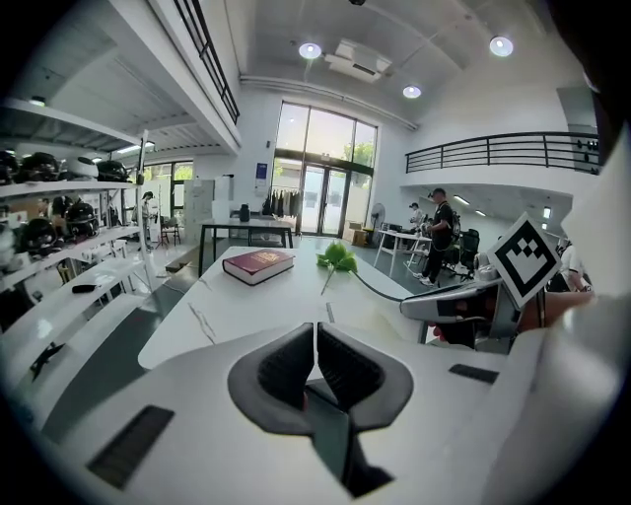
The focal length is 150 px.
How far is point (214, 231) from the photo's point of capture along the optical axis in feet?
6.64

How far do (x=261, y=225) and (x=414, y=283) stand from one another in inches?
105.17

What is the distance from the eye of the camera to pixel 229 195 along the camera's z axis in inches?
143.83

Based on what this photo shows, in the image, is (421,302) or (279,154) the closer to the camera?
(421,302)

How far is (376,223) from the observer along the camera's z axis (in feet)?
15.96

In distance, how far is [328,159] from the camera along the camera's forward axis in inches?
178.31

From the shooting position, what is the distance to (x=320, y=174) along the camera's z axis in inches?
185.51

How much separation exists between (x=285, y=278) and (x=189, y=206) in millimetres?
4531

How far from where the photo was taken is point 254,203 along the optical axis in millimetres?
4126

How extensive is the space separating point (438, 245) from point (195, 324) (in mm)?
3159

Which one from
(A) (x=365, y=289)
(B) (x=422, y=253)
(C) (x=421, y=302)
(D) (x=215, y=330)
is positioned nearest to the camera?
(C) (x=421, y=302)

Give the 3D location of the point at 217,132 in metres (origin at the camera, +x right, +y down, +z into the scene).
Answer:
(-1.873, -2.235, 2.182)

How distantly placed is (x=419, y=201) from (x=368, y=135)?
3372 millimetres

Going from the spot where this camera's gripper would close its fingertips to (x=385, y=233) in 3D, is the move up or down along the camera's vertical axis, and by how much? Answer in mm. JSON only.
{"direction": "up", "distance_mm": 310}

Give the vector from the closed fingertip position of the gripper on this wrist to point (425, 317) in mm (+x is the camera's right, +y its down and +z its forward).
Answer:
(123, 29, 32)

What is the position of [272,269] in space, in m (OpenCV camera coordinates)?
(-0.137, 0.075, 0.484)

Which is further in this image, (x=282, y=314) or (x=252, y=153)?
(x=252, y=153)

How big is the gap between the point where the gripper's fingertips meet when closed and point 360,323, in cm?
25.5

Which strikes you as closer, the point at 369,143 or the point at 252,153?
the point at 252,153

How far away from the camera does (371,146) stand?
4711 millimetres

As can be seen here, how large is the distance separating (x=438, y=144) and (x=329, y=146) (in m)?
3.63

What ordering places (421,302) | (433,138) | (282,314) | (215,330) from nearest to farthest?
(421,302), (215,330), (282,314), (433,138)

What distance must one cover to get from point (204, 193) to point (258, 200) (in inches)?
60.20

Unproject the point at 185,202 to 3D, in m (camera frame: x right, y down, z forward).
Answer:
(-3.512, -1.226, 3.284)

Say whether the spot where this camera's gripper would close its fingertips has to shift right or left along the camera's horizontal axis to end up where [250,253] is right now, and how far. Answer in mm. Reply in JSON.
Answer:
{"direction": "left", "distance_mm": 249}

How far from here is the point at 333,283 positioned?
502mm

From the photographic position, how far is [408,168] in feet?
15.67
